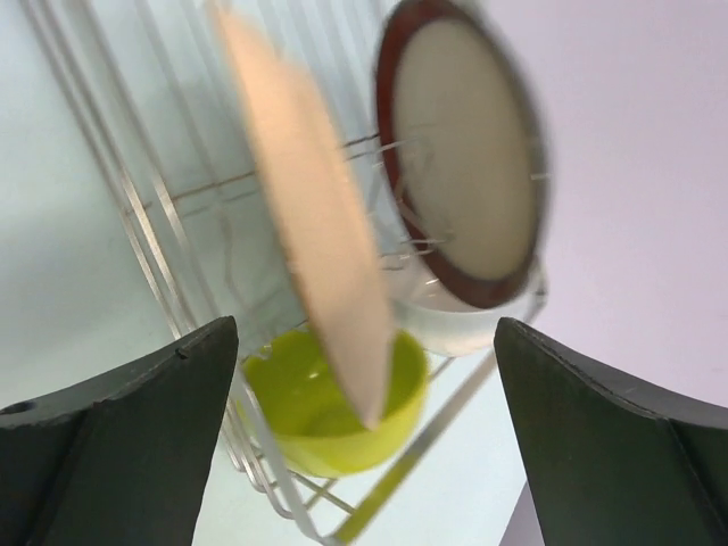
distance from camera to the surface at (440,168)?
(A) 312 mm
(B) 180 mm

A

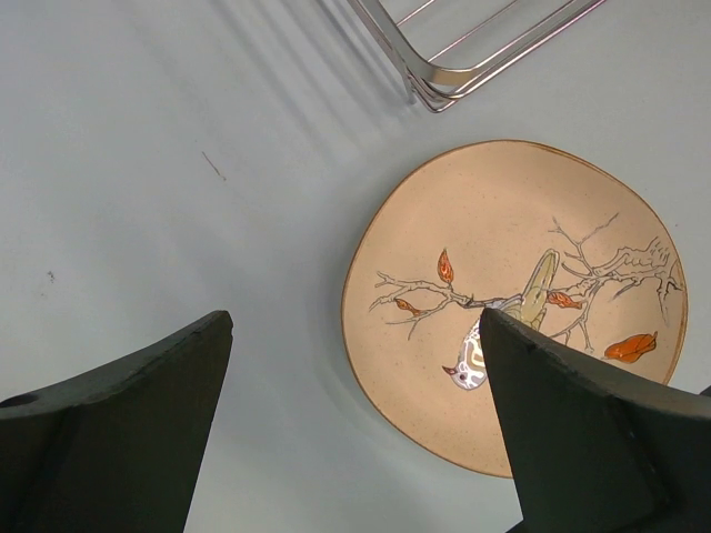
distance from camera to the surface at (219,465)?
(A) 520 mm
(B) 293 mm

B

